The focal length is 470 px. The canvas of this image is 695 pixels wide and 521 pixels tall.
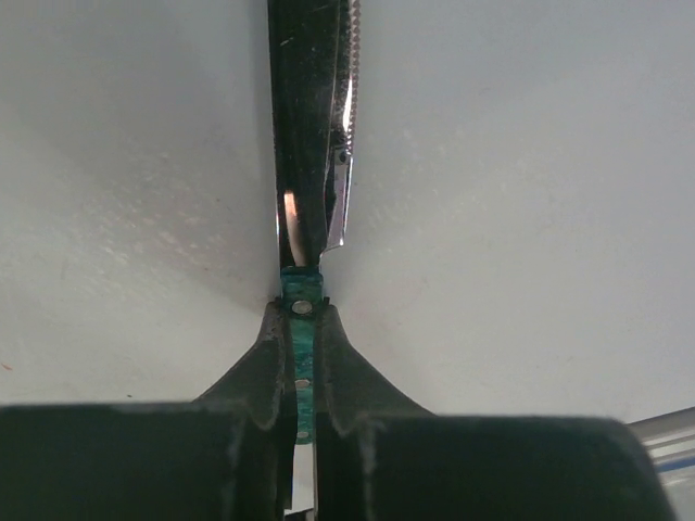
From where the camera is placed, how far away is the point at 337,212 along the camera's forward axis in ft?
0.383

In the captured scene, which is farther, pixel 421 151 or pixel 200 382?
pixel 200 382

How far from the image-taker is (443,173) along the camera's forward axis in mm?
119

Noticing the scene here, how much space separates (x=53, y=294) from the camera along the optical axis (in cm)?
12.9

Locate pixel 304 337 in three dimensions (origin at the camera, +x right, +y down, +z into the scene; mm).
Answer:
(-10, 18, 111)

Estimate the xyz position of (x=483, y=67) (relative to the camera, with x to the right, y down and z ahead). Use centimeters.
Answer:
(2.8, -4.0, 10.0)

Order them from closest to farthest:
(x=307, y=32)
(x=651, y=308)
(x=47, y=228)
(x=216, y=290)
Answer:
(x=307, y=32) → (x=47, y=228) → (x=216, y=290) → (x=651, y=308)

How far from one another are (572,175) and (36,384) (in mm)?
187

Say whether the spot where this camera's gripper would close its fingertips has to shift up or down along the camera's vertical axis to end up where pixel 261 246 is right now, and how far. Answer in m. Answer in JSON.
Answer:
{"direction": "up", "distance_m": 0.021}

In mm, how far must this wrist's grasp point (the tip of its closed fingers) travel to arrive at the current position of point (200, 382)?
58

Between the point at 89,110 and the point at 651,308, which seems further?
the point at 651,308

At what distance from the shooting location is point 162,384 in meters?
0.173

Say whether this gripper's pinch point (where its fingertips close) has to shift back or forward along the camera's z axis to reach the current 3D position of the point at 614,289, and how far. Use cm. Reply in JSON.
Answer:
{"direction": "forward", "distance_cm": 2.1}

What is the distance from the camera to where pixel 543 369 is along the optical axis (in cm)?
20.8

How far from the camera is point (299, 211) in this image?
0.375ft

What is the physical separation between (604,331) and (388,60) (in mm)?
149

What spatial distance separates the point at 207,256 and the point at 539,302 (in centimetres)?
11.4

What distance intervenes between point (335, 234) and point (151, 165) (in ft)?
0.156

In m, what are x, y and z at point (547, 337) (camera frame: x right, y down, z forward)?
(0.077, 0.030, 0.187)

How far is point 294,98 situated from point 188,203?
0.127 feet

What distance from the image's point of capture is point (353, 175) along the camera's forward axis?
0.376 feet

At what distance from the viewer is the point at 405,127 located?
0.352 feet

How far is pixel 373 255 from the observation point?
0.137 m

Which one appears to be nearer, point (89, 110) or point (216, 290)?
point (89, 110)

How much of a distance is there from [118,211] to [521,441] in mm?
107

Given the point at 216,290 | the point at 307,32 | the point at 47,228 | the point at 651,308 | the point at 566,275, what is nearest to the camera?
the point at 307,32

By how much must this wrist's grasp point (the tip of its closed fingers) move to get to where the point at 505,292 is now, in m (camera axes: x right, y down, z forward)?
(0.066, -0.006, 0.012)
